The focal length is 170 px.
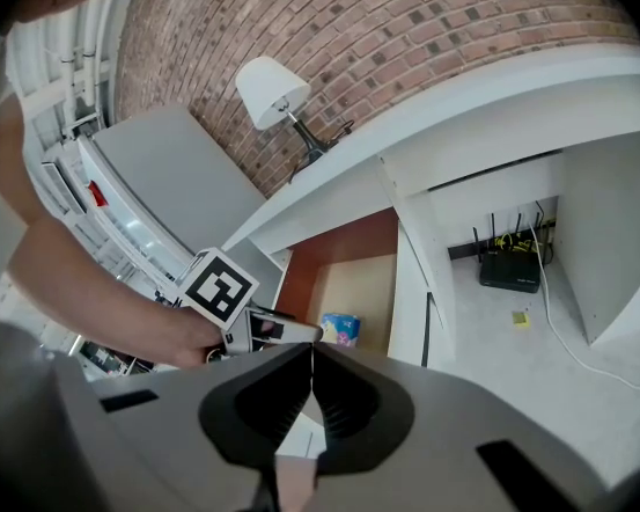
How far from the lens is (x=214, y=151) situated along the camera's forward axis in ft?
2.45

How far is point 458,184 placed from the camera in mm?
483

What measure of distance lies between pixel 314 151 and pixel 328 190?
0.39 metres

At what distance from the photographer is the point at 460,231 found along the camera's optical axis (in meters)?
0.62

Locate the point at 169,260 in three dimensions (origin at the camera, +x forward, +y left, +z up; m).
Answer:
(0.624, 0.659, -0.015)

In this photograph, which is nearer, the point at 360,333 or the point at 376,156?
the point at 376,156

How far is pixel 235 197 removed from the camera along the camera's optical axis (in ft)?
2.61

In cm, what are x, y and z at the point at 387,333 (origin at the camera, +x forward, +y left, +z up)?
(28.1, -11.8, -13.4)

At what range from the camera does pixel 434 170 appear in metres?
0.16

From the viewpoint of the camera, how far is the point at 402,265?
226 mm

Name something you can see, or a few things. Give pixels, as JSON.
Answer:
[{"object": "white lamp", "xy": [278, 94]}, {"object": "router", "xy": [507, 269]}]

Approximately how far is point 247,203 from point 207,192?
20.3cm

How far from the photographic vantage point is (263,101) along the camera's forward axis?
0.38 meters

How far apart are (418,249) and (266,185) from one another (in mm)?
933

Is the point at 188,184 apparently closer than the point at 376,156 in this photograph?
No

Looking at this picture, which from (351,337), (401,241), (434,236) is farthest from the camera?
(434,236)

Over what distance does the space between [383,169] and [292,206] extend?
5.83 inches

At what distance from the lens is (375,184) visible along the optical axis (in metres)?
0.20
